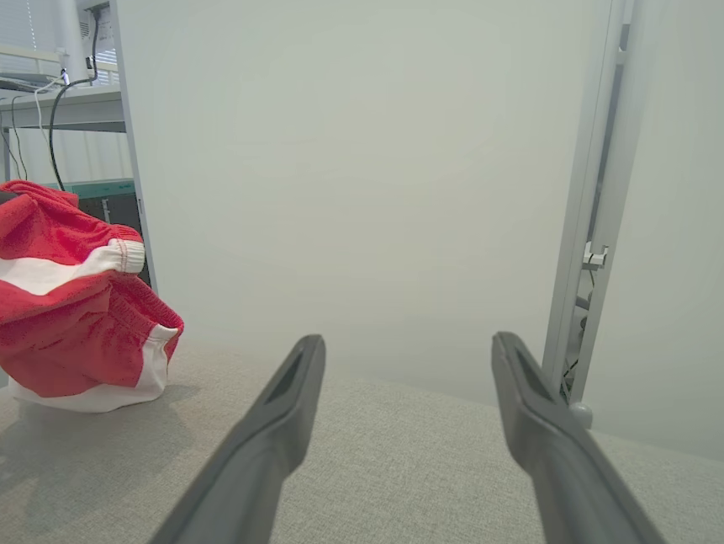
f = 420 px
Looking at this photo, is the garment at column 51, row 319 or the spot at pixel column 200, row 382 farther from where the picture was taken?
The spot at pixel column 200, row 382.
Estimate how far from the lens the spot at pixel column 183, row 70 is.
89.7 cm.
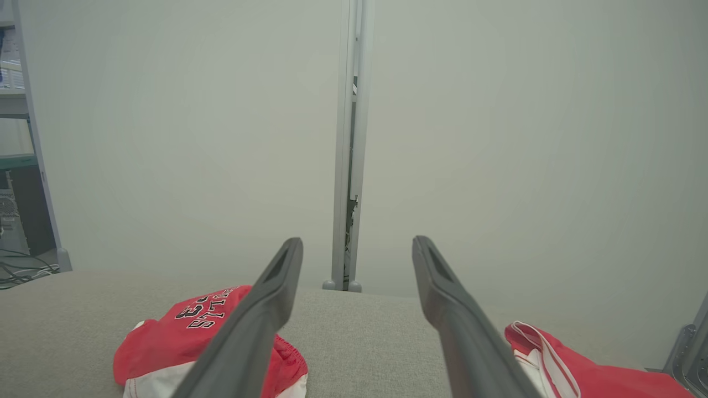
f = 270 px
Looking at this photo, is the garment at column 166, row 336 or the spot at pixel column 484, row 49 farther from where the picture was taken?
The spot at pixel column 484, row 49.
Estimate how far from the lens the spot at pixel column 247, row 108 is.
72.3 cm.
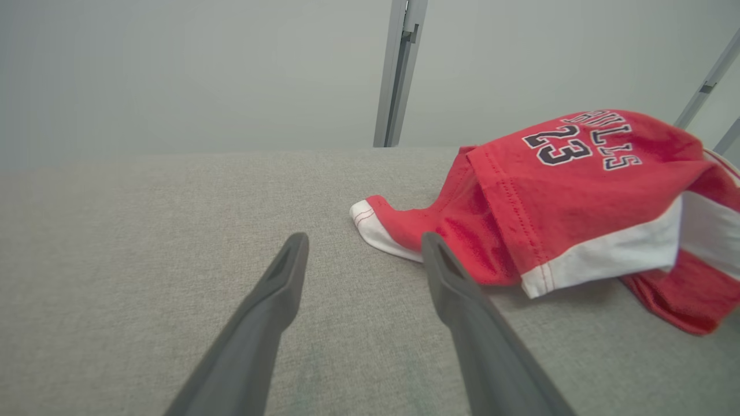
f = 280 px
Looking at this photo, is the garment at column 578, row 190 or the grey metal post at column 399, row 69 farther from where the picture was taken?
The grey metal post.
Estimate how far from the lens the spot at pixel column 310, row 50 is.
55.1 cm.
